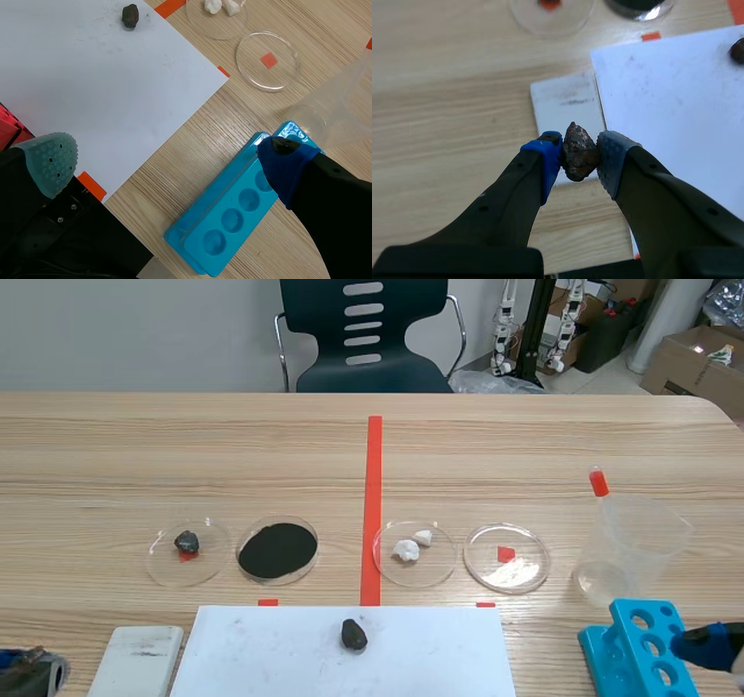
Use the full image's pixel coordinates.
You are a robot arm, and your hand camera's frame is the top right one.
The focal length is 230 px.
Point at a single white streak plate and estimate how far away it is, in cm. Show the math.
Pixel: (566, 111)
Endpoints: (535, 118), (599, 104)
Size in the image = √((599 - 535)² + (118 - 104)²) = 66 px
Actual size ≈ 6.1 cm
Distance = focal length × actual size / size in the image = 230 × 6.1 / 66 = 21.3 cm
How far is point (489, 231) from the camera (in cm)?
6.7
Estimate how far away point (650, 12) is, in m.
0.240
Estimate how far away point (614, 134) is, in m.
0.129
